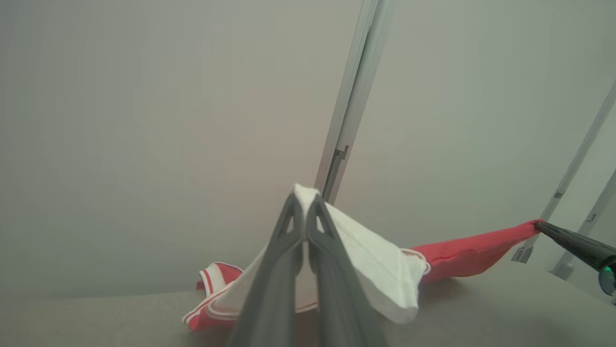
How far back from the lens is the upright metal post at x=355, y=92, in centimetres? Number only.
52.1
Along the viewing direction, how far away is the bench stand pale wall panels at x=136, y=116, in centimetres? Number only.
39.5
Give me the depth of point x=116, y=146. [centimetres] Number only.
40.1
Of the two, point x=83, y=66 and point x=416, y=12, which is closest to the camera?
point x=83, y=66
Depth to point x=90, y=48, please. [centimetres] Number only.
34.0
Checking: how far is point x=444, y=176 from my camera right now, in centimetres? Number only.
69.5
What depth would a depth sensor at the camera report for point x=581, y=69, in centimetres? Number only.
71.5
